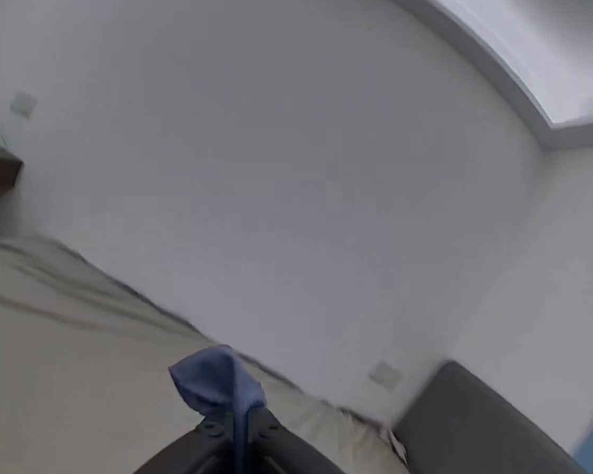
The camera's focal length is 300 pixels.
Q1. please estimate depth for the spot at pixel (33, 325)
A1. 0.562 m

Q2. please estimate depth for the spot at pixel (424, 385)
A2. 1.305 m

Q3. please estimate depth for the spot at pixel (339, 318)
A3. 1.238 m

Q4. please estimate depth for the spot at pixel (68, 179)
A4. 1.066 m

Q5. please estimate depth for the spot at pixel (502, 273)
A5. 1.344 m

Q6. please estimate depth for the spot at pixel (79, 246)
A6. 1.085 m

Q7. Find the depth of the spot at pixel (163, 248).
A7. 1.139 m

